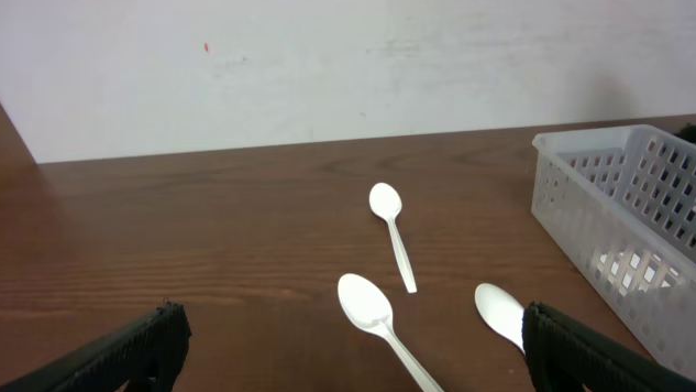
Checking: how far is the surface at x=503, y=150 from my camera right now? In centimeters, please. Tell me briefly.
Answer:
The surface at x=503, y=150 is at a depth of 53.5 cm.
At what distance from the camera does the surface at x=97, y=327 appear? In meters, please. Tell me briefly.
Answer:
The camera sees the surface at x=97, y=327 at a depth of 0.312 m.
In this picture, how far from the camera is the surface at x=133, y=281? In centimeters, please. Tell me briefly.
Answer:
From the lens, the surface at x=133, y=281 is about 35.8 cm away.
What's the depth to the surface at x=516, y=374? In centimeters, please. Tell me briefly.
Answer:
The range from the camera to the surface at x=516, y=374 is 24.8 cm.
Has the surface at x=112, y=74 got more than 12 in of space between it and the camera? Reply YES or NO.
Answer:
YES.
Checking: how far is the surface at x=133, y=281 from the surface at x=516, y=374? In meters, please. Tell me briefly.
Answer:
A string stretched from the surface at x=133, y=281 to the surface at x=516, y=374 would measure 0.354 m.
